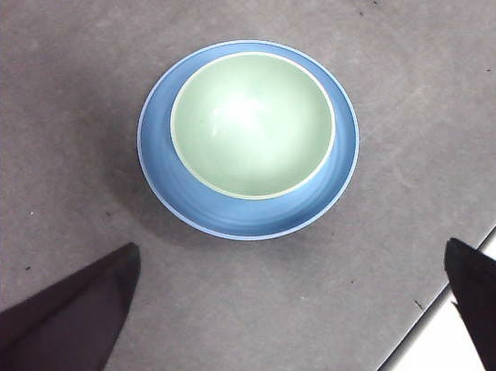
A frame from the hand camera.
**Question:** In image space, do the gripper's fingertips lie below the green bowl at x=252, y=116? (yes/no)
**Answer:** Yes.

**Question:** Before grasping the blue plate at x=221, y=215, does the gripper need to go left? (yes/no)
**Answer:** Yes

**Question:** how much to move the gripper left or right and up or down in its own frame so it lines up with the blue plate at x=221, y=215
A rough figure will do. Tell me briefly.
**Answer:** Move 7 centimetres to the left and 11 centimetres down.

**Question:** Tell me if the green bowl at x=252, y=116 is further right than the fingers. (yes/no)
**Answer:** No

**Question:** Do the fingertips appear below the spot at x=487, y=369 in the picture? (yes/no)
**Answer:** No.

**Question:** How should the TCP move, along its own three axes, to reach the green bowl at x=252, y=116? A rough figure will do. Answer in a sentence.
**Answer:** It's 4 centimetres to the left, 4 centimetres down and 29 centimetres forward in the gripper's frame.

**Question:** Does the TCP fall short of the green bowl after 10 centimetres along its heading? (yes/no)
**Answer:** Yes

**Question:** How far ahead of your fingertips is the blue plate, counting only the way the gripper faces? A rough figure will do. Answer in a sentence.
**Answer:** Depth-wise, along the approach, the blue plate lies in front of the fingers by 22 centimetres.

